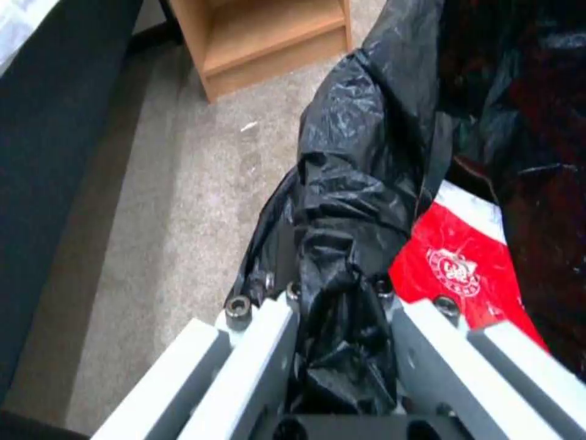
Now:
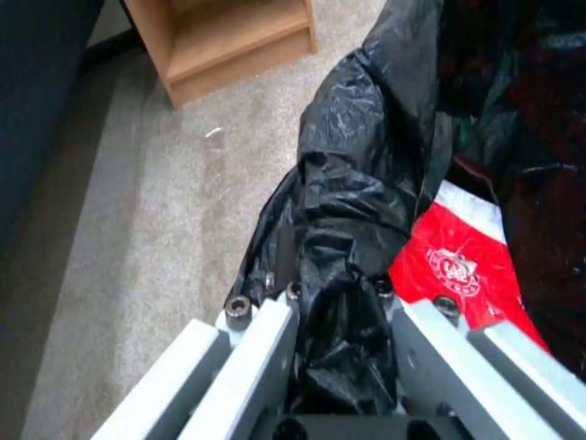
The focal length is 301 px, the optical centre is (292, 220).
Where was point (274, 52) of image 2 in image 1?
[310, 49]
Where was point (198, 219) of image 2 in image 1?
[234, 211]
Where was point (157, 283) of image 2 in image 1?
[194, 271]
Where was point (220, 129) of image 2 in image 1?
[255, 123]
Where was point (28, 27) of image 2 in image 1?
[84, 19]
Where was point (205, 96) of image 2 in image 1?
[239, 90]
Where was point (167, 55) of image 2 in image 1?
[204, 49]
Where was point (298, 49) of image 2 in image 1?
[333, 47]
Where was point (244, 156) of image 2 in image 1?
[279, 151]
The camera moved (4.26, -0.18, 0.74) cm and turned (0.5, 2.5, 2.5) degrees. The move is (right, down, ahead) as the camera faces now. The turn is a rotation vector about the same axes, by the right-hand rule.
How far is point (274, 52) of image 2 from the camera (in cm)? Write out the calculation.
Same point in image 1: (310, 49)
Lens distortion: small, but non-square pixels can throw off triangulation
Depth ≈ 77.5 cm
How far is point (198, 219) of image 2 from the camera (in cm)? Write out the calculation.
Same point in image 1: (234, 211)
Lens distortion: small
With the camera's turn undone = (234, 211) rotated by (-0.5, -2.5, -2.5) degrees = (220, 216)
Disparity in x = 220 - 198 = 22 px
Pixels from centre = 220 - 292 = -72 px
Depth = (focal length × move right - pixels from centre × move ahead) / disparity = (301 × 4.26 - (-72) × 0.74) / 22 = (1282.26 - (-53.28)) / 22 = 1335.54 / 22 = 60.7 cm
